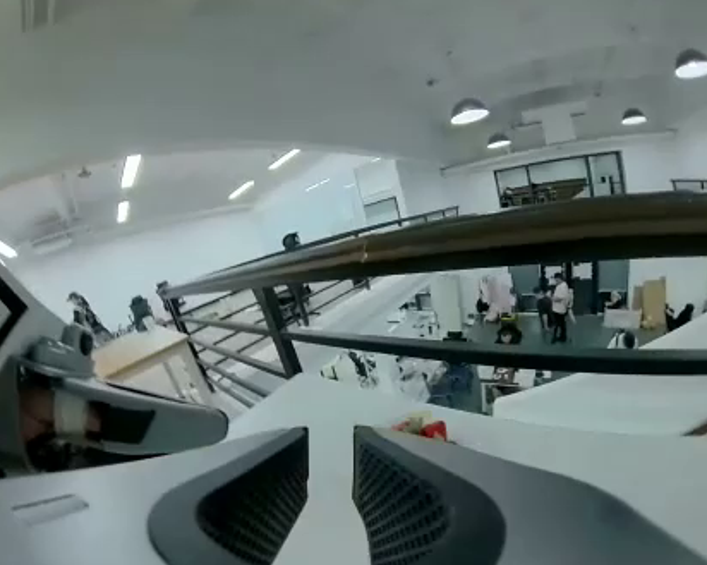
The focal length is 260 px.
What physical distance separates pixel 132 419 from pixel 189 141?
2.616 metres

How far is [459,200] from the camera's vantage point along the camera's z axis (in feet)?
21.604

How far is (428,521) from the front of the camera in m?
0.056

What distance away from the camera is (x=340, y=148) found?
3399 mm

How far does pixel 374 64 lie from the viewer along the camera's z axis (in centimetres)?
311.9

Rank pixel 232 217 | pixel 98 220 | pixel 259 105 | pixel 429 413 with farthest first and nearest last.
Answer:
pixel 232 217
pixel 98 220
pixel 259 105
pixel 429 413

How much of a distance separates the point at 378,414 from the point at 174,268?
732.1cm

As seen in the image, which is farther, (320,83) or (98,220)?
(98,220)

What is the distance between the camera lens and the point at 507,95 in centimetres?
428.2

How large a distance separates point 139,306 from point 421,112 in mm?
7706

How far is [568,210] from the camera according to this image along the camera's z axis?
275 mm

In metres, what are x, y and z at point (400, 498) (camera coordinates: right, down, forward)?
(0.017, 0.070, 0.068)

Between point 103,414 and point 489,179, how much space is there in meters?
7.677

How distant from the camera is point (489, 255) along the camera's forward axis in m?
0.356

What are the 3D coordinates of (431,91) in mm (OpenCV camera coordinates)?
(1386, -3311, 3957)

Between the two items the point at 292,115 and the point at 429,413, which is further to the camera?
the point at 292,115

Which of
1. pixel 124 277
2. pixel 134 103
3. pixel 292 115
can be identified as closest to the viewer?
pixel 134 103

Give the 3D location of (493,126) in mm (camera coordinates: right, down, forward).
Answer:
(3234, -3611, 5229)

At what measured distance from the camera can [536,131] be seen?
4807mm

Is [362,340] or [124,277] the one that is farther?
[124,277]

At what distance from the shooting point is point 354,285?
4085 mm

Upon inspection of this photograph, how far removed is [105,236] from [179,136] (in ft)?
17.108

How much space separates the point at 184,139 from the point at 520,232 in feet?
8.501
